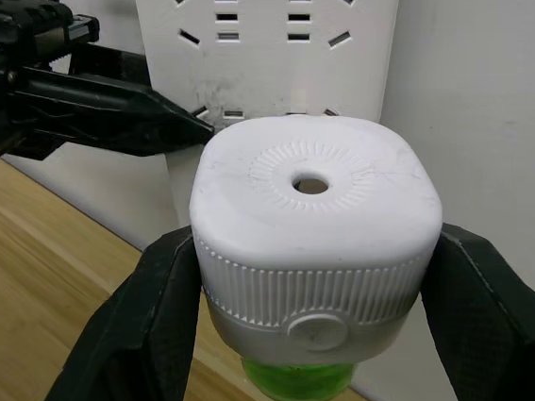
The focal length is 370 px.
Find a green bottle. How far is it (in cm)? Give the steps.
Position in the image: (294, 383)
Edge pixels: (251, 380), (347, 386)
Span in the image = sqrt((347 - 251)^2 + (386 - 380)^2) = 96 px
True span ≈ 2.9 cm
Distance from the camera = focal length * true span / span in the image = 370 * 2.9 / 96 = 11.2 cm
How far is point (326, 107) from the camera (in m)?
0.14
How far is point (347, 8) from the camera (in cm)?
11.6
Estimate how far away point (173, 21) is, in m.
0.12
